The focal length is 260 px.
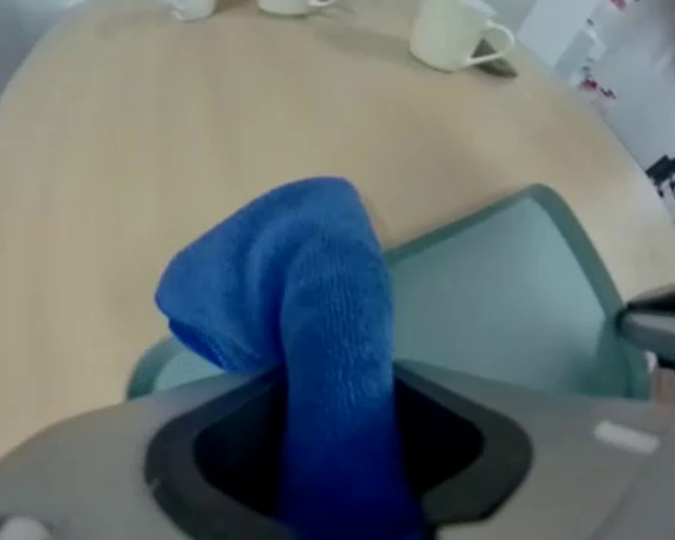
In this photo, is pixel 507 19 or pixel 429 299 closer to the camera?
pixel 429 299

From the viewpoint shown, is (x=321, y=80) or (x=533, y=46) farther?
(x=533, y=46)

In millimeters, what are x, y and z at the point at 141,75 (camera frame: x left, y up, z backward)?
(192, 185, -170)

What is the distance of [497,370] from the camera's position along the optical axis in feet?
0.48

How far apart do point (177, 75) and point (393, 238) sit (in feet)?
0.81

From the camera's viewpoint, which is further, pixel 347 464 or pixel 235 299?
pixel 235 299

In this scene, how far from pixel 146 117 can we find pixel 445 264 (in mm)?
252

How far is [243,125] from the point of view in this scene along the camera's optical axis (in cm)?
17.0

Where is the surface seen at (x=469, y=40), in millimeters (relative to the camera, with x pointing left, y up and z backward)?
(-160, 260, -216)

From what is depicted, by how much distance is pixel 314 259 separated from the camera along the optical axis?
9.6cm

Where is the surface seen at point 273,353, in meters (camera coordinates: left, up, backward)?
(0.025, -0.034, -0.102)

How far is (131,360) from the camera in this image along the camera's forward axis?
0.11 meters

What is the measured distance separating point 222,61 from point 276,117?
0.355ft

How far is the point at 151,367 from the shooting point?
10.4cm

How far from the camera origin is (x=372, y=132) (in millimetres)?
192

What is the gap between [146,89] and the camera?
16.6 cm

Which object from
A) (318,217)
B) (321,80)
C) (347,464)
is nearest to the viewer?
(347,464)

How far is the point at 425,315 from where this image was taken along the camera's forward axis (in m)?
0.15

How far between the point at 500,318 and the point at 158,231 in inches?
8.63

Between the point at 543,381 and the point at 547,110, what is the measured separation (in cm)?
39.1

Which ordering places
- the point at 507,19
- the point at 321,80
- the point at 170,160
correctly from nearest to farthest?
the point at 170,160 → the point at 321,80 → the point at 507,19

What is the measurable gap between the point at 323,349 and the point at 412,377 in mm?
36

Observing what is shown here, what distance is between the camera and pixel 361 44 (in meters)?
0.25
